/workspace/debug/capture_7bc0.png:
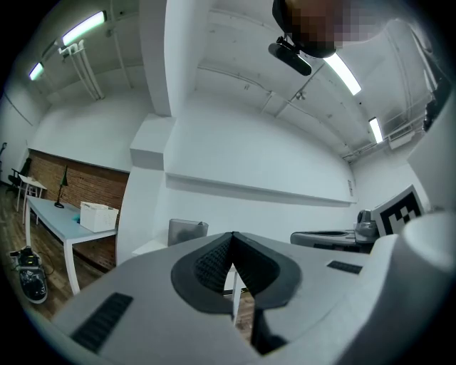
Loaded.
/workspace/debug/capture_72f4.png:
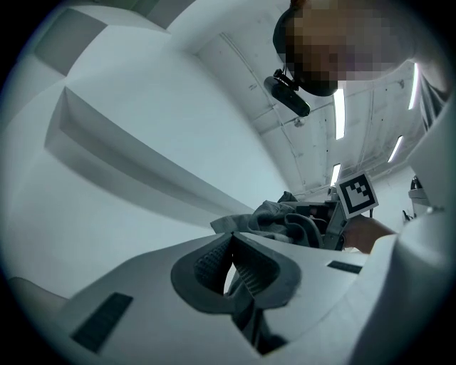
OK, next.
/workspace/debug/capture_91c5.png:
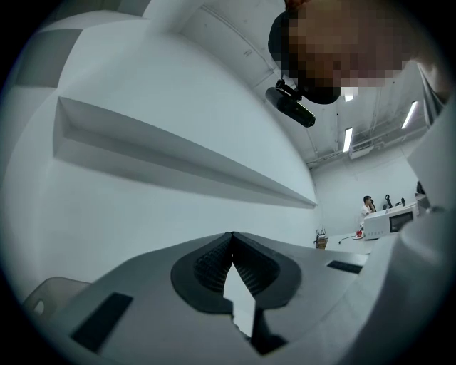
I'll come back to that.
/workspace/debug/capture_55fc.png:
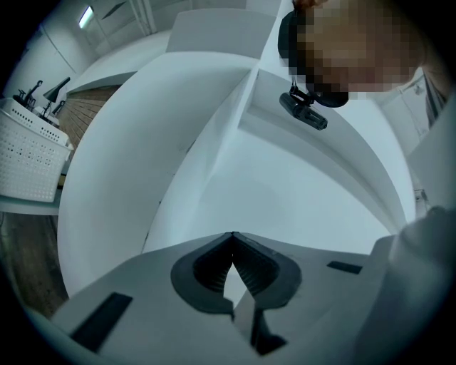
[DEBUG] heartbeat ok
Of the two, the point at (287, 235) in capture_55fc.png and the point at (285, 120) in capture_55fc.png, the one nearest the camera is the point at (287, 235) in capture_55fc.png.
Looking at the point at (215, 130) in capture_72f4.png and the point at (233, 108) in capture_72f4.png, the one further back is the point at (233, 108) in capture_72f4.png.
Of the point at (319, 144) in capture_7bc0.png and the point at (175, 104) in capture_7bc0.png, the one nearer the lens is the point at (175, 104) in capture_7bc0.png.
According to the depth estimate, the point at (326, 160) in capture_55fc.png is 1.2 feet from the camera.
